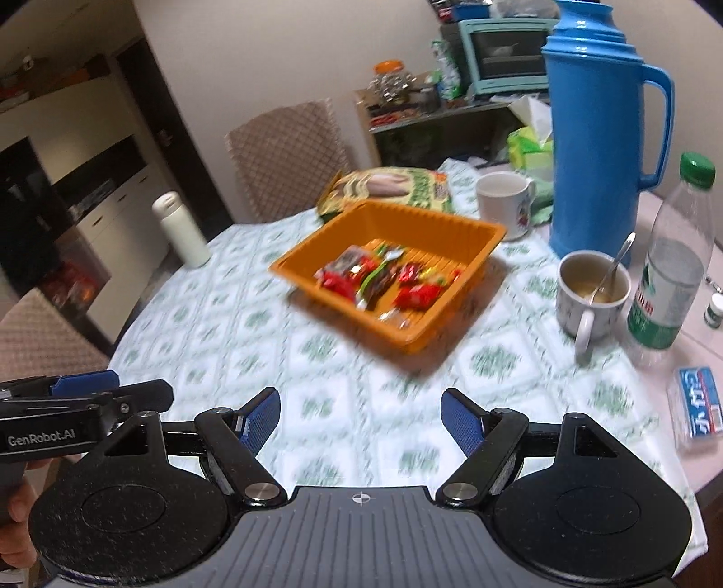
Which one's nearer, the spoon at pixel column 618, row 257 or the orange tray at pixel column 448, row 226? the spoon
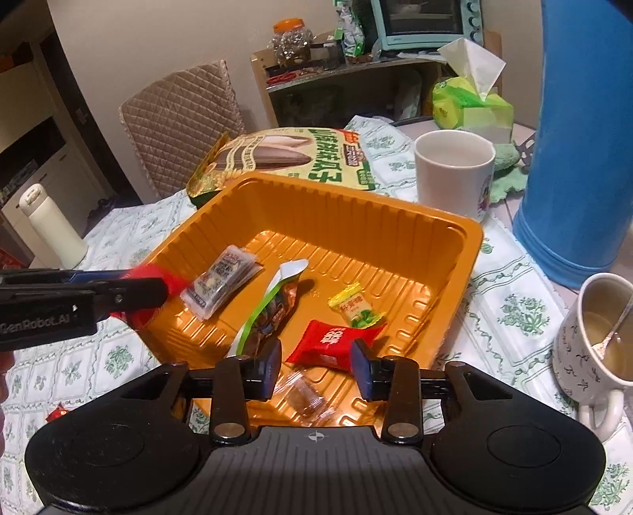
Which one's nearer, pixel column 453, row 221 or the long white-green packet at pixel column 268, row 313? pixel column 453, row 221
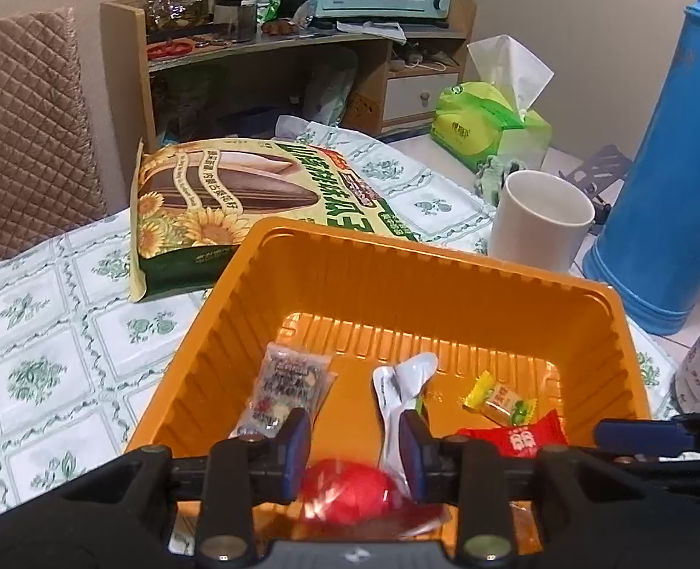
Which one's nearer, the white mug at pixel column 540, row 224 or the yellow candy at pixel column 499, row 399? the yellow candy
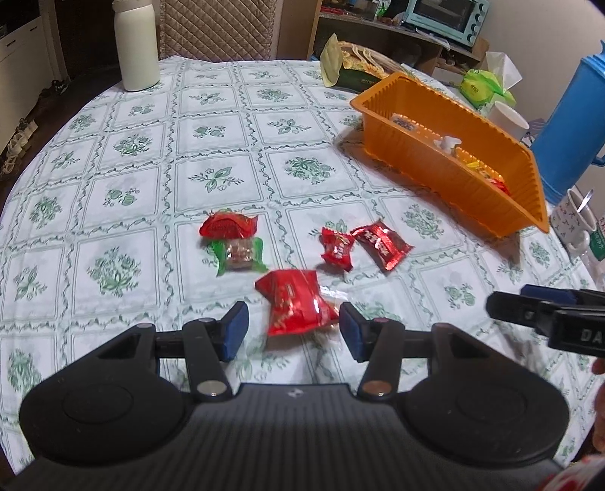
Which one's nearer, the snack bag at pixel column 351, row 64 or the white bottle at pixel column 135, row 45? the white bottle
